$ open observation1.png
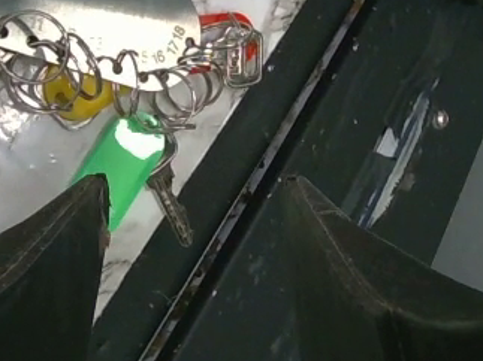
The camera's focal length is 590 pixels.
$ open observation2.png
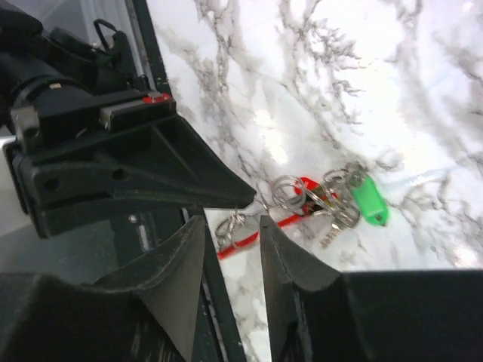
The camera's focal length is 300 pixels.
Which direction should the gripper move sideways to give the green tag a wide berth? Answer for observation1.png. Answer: right
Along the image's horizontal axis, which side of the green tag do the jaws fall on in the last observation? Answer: left
